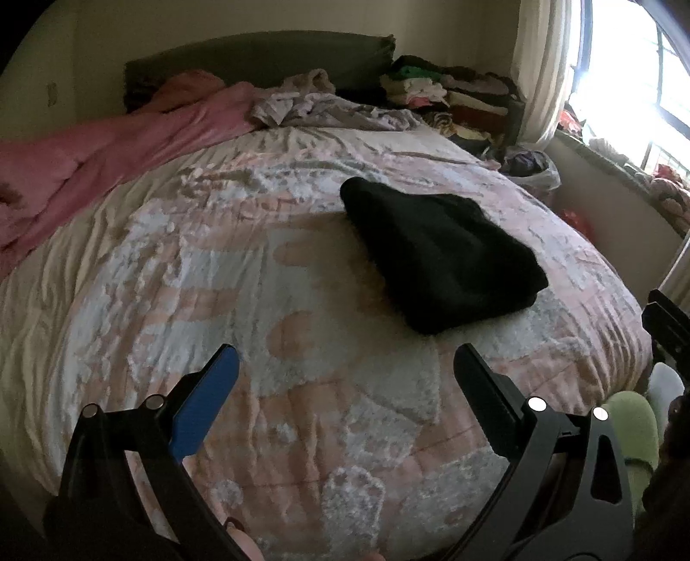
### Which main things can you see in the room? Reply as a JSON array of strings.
["bed", "headboard", "pink blanket", "patterned bed cover", "folded black cloth", "pile of folded clothes", "curtain", "window"]

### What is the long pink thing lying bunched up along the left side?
It looks like a pink blanket or cover pushed to one side of the bed.

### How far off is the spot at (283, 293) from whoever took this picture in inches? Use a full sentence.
The z-distance from the camera to the spot at (283, 293) is 10.7 inches.

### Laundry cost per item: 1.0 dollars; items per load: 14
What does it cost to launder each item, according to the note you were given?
Laundering each item costs 1.0 dollars.

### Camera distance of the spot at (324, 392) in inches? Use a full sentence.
The range from the camera to the spot at (324, 392) is 7.7 inches.

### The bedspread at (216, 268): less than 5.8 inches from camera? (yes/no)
No.

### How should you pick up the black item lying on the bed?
Pinch a fold gently and lift slowly.

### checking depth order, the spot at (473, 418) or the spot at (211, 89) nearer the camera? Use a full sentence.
Of the spot at (211, 89) and the spot at (473, 418), the one nearer the lens is the spot at (473, 418).

